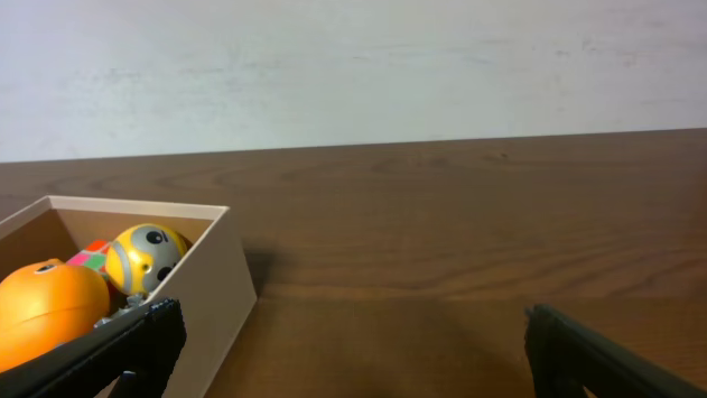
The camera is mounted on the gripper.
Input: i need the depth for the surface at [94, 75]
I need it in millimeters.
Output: 575 mm
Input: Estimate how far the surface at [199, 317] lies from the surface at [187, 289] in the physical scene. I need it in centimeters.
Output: 2.7 cm
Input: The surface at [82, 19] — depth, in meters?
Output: 0.531 m
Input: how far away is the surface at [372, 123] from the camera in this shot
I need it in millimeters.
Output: 596 mm
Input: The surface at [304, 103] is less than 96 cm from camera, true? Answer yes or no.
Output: Yes
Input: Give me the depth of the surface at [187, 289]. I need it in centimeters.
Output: 23.7 cm
